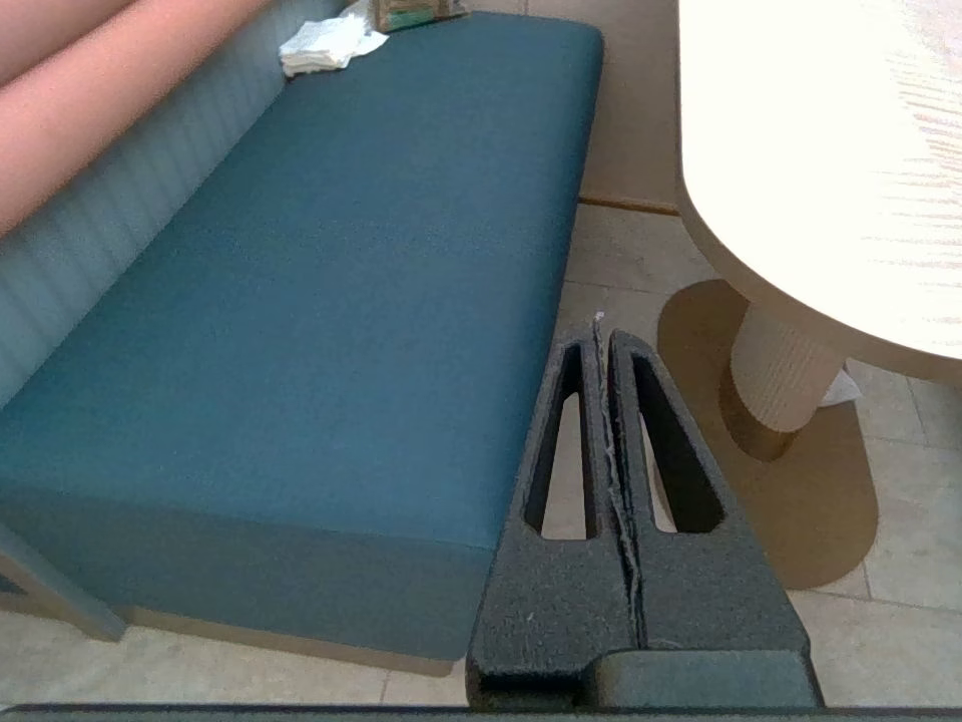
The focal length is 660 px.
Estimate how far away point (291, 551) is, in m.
0.625
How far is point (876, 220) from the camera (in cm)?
41.6
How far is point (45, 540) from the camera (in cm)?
70.4
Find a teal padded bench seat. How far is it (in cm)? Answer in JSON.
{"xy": [245, 457], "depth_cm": 61.5}
